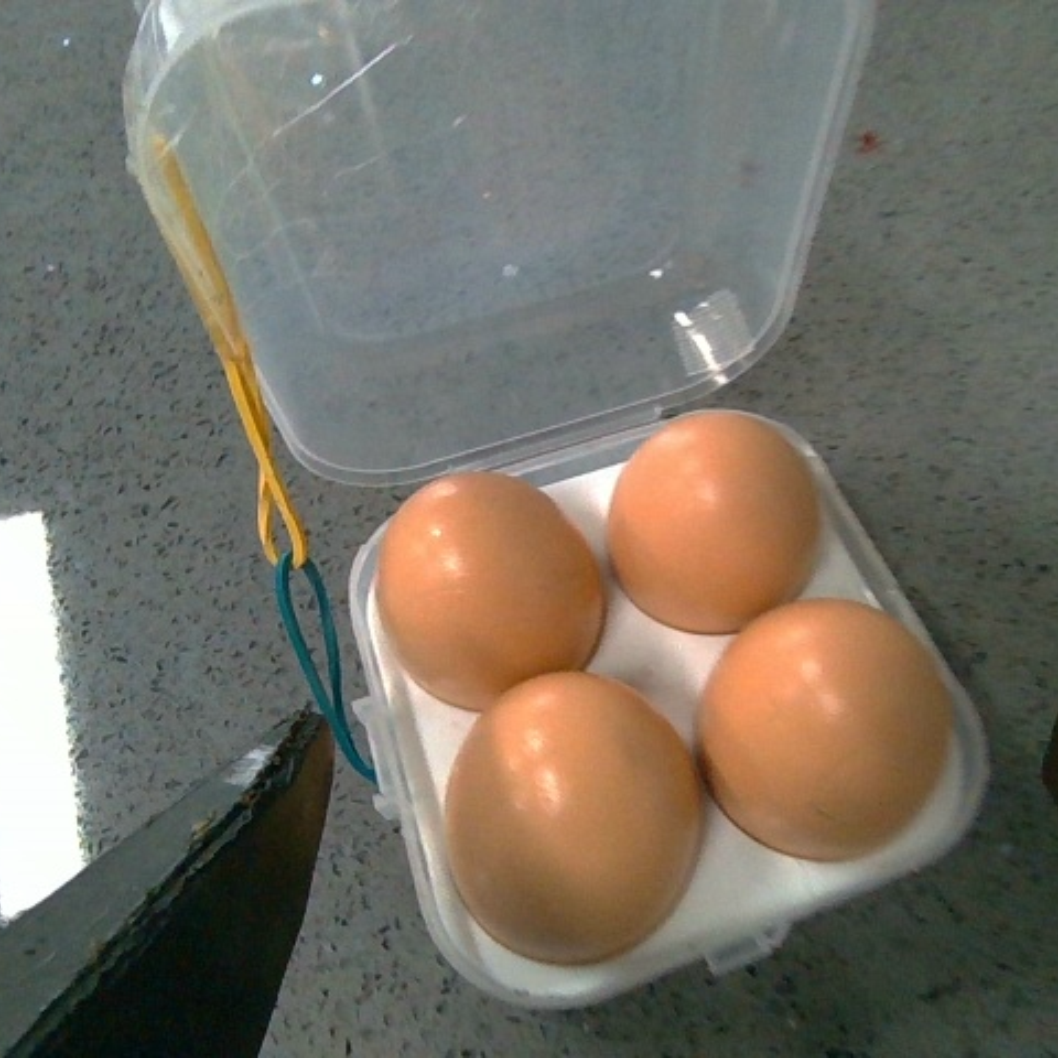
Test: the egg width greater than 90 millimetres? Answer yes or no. no
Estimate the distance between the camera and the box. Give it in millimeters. 138 millimetres
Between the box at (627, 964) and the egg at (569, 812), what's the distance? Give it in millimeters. 31 millimetres
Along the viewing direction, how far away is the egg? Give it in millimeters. 127 millimetres
